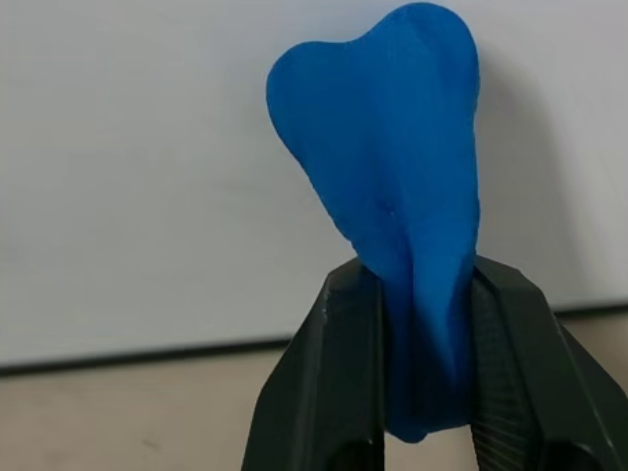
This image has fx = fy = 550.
**Camera distance of the surface at <343, 105>?
a. 195 mm
b. 91 mm
c. 43 mm**
b

**Camera distance of the surface at <412, 270>?
a. 82 mm
b. 42 mm**
a

**Camera distance of the surface at <219, 167>?
a. 255 mm
b. 1129 mm
c. 536 mm
d. 121 mm**
d

